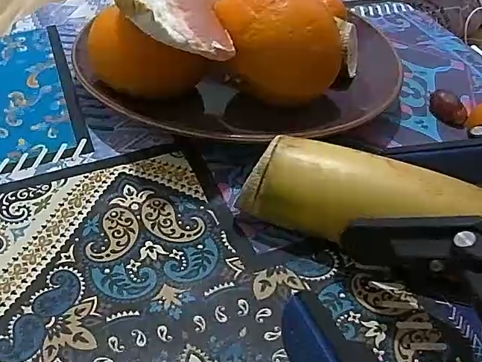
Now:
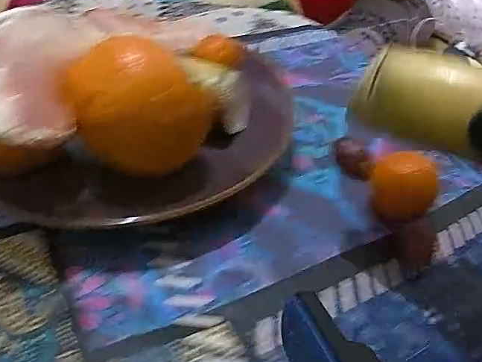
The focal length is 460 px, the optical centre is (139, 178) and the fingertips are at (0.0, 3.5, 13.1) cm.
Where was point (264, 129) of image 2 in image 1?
[376, 76]
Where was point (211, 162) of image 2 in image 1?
[333, 100]
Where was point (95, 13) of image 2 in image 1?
out of view
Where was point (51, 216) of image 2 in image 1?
[208, 134]
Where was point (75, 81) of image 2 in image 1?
[224, 13]
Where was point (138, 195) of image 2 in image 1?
[275, 123]
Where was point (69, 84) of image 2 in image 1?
[219, 14]
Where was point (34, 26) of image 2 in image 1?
out of view
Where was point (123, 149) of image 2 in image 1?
[266, 77]
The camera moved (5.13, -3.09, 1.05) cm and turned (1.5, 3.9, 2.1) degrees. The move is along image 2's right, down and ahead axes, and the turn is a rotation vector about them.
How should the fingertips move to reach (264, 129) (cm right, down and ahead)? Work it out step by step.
Same point in image 1: (376, 76)
Lens distortion: too large to triangulate
Depth ~ 23.3 cm
Right of the camera ~ 6.6 cm
Down from the camera ~ -2.5 cm
Offset = (right, down, depth) - fingertips = (6.6, -2.5, 23.3) - (0.0, 3.5, 13.1) = (6.6, -6.0, 10.2) cm
If I closed now, would that point be between the fingertips? no
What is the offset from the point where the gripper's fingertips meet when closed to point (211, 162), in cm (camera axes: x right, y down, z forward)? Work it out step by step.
Same point in image 1: (333, 100)
Lens distortion: too large to triangulate
Depth ~ 22.7 cm
Right of the camera = (x - centre x) * depth / focal length = (211 - 139) * 22.7 / 460 = 3.6 cm
Down from the camera = (y - centre y) * depth / focal length = (162 - 178) * 22.7 / 460 = -0.8 cm
Offset = (right, down, depth) - fingertips = (3.6, -0.8, 22.7) - (0.0, 3.5, 13.1) = (3.6, -4.3, 9.6) cm
If I closed now, would that point be between the fingertips? no
